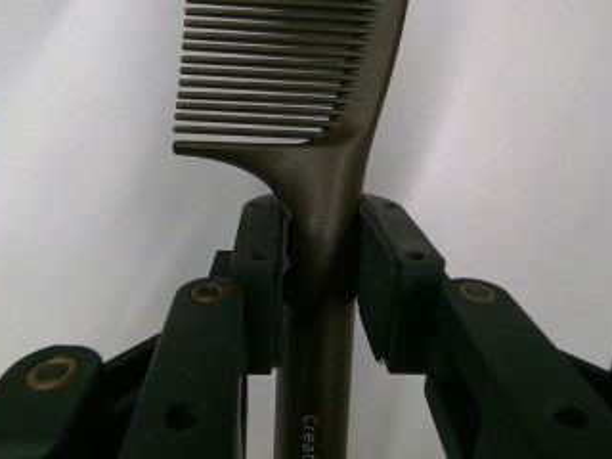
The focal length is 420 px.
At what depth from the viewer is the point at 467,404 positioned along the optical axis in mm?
69

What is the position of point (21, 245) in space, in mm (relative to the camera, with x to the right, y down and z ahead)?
(-99, 6, 140)

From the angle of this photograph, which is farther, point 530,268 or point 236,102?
point 530,268

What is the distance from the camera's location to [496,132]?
0.509ft

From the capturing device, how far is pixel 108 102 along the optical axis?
146 mm

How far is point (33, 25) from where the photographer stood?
0.146 meters

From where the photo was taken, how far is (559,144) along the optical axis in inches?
6.16

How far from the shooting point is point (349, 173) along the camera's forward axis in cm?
9.3

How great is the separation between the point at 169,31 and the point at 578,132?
15.6 centimetres

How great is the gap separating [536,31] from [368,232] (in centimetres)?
12.4

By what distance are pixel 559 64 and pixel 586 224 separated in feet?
0.201

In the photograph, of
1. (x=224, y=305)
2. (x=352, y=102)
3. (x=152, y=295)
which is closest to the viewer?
(x=224, y=305)

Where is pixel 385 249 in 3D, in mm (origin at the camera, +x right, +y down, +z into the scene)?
(16, 4, 83)

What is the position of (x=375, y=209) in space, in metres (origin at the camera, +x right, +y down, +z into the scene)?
(0.016, -0.005, 0.099)

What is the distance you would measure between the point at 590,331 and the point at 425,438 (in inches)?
2.79

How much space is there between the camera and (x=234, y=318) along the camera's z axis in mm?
66

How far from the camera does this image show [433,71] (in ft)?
0.509

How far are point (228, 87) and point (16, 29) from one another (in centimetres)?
11.4

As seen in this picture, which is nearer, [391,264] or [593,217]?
[391,264]

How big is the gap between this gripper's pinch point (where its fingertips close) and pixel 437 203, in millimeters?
58

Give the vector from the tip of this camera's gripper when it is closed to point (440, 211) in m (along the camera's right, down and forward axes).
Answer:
(0.043, -0.009, 0.040)

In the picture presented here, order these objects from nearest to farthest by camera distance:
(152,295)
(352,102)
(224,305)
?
(224,305) → (352,102) → (152,295)

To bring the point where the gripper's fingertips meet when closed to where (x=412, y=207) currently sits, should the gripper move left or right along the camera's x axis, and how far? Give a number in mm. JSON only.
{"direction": "right", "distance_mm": 32}

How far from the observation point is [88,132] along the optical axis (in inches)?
5.69

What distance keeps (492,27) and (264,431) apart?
0.551ft

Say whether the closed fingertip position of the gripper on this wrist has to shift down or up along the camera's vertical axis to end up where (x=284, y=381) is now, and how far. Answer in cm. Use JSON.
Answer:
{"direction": "down", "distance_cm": 3.3}

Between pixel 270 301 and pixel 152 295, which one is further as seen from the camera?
pixel 152 295
